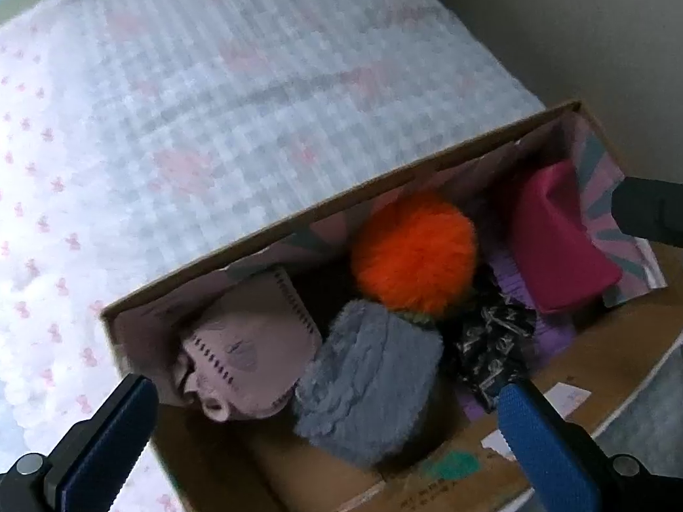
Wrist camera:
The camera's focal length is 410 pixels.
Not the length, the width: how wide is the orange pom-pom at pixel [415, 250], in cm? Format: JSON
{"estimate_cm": 6.9}
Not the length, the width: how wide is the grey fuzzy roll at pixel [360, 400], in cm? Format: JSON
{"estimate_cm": 6.6}
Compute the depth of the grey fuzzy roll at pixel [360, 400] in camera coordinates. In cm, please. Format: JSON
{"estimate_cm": 19.9}
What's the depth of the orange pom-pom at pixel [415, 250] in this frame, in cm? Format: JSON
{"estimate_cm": 21.4}
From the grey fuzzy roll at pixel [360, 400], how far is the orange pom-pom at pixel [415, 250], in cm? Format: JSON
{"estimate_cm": 8.4}
